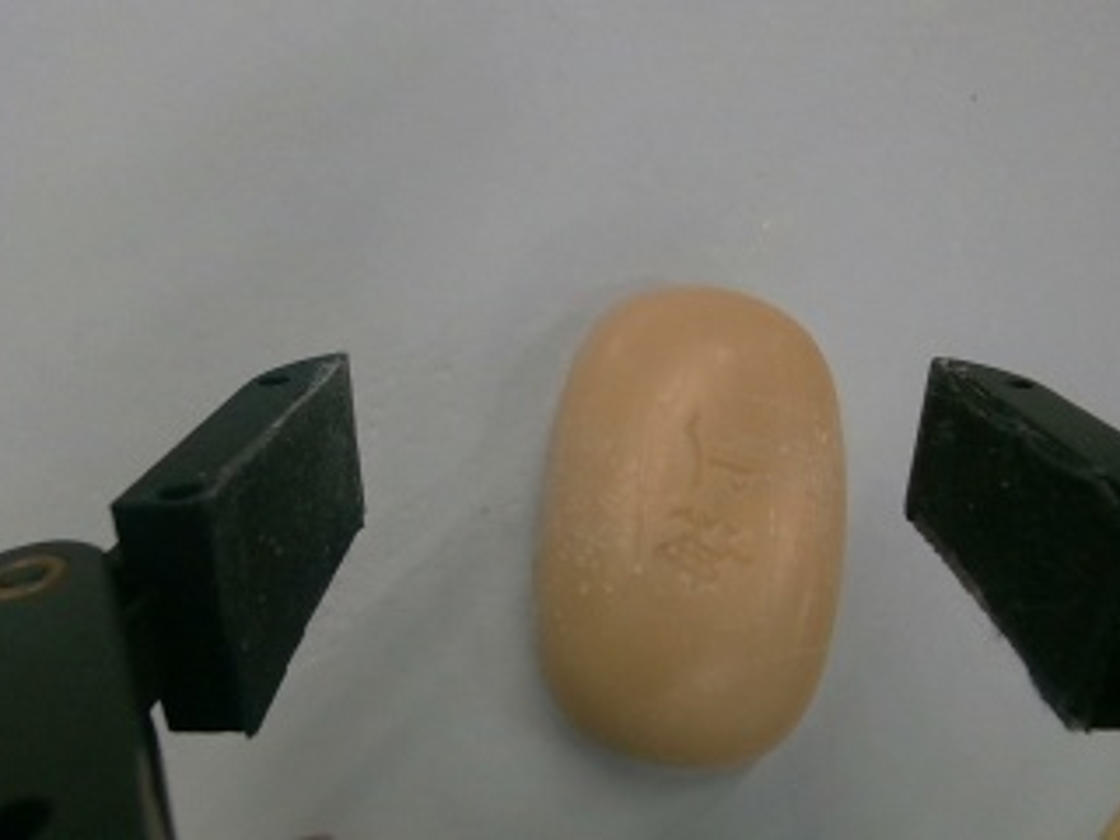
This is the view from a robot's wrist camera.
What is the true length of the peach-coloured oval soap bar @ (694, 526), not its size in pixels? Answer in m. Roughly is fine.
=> I make the peach-coloured oval soap bar @ (694, 526) about 0.09 m.
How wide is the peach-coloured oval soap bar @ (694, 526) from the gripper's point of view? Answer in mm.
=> The peach-coloured oval soap bar @ (694, 526): about 57 mm.
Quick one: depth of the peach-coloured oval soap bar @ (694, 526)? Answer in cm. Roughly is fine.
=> Depth: 14 cm.
